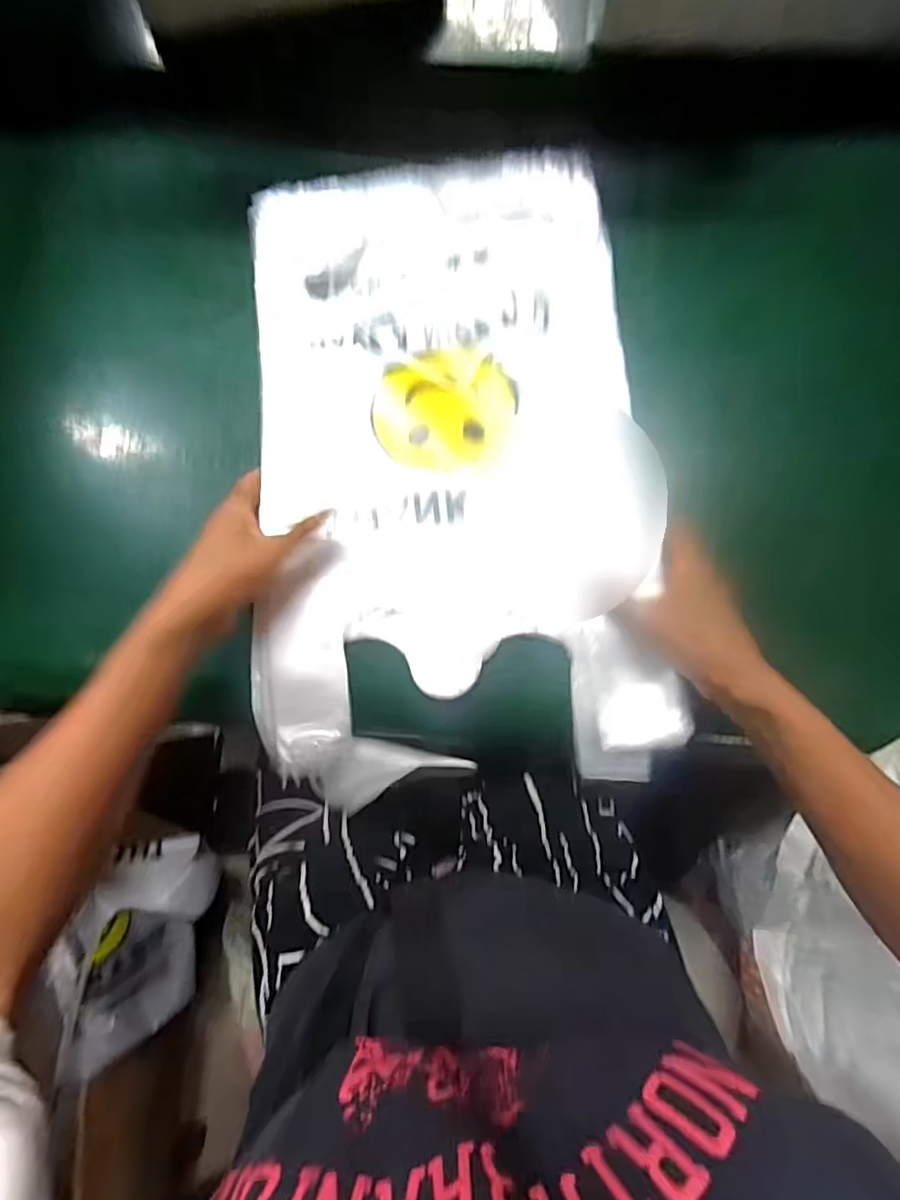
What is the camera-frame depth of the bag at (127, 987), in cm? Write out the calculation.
Edge pixels: (217, 856), (50, 1087)
Actual size parallel to the image plane: about 38.7 cm
Size in the image = sqrt((217 - 50)^2 + (1087 - 856)^2) = 285 px
Focal length: about 550 px
Depth = focal length * actual size / size in the image = 550 * 38.7 / 285 = 74.7 cm
